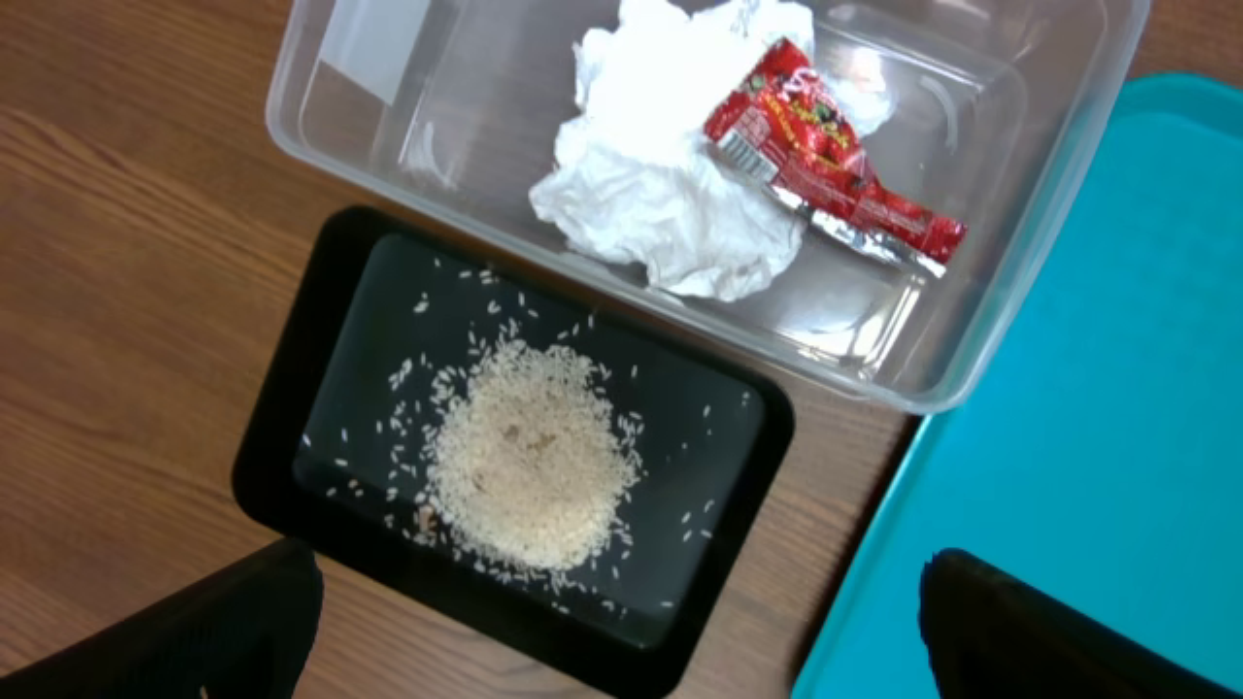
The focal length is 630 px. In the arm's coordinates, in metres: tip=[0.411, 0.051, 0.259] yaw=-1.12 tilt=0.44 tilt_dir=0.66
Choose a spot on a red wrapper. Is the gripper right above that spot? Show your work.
Red wrapper: at (779, 129)
Going straight down, the gripper lands at: (667, 401)
Gap right in the image ≈ 0.055 m
Gap up in the image ≈ 0.141 m
Image right, in the arm's axes = (cos(yaw), sin(yaw)) = (cos(-1.12), sin(-1.12)) = (0.436, -0.900)
Image up, in the arm's axes = (-sin(yaw), cos(yaw)) = (0.900, 0.436)
Move = gap right × image right + gap up × image up = 0.055 × (0.436, -0.900) + 0.141 × (0.900, 0.436) = (0.151, 0.012) m
Goal = tip + move = (0.411, 0.051) + (0.151, 0.012) = (0.562, 0.063) m
Distance to move = √(0.151² + 0.012²) = 0.151 m
Lined up (within 0.02 m)? 0.151 ≥ 0.02, so no
